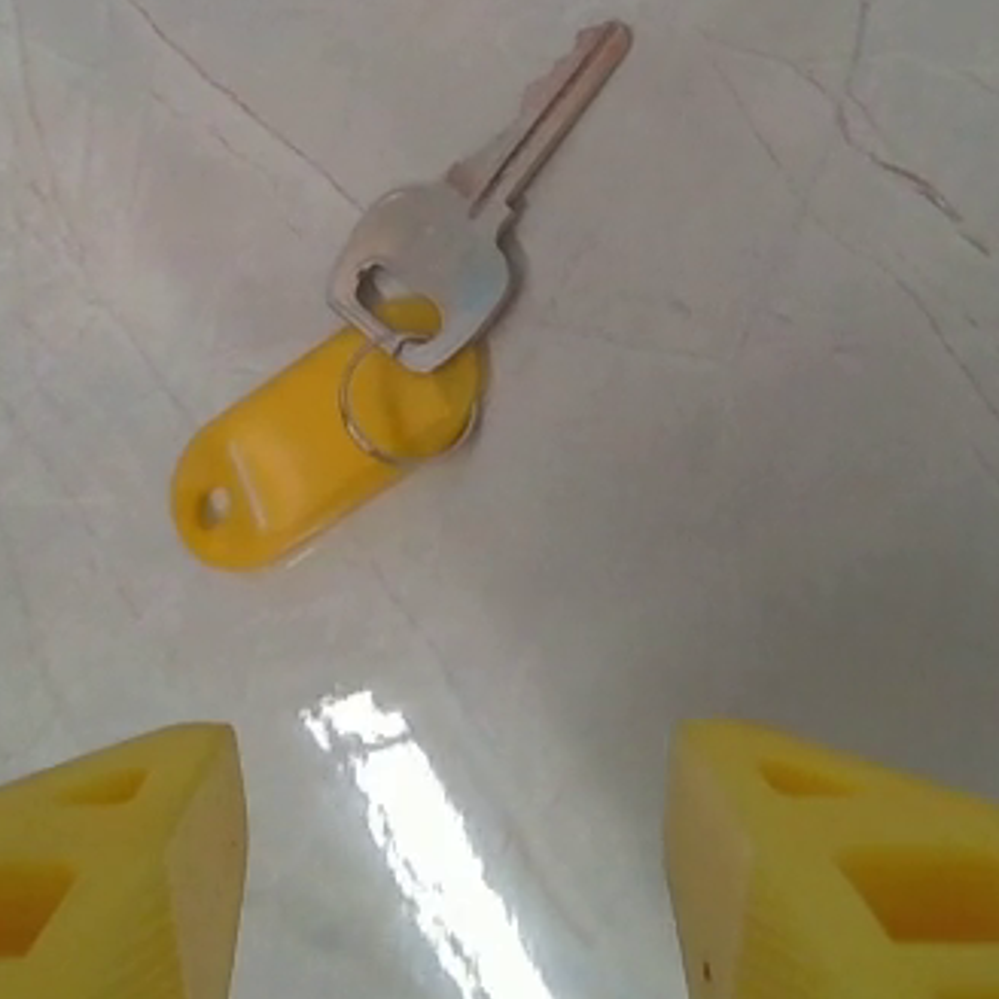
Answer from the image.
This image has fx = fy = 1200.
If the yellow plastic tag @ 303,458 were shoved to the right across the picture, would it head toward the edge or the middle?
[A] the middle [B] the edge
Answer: A
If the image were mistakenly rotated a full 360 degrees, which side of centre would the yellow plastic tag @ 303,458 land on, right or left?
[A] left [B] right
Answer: A
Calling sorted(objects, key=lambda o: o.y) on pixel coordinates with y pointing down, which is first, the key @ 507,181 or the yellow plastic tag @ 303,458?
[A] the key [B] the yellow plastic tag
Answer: A
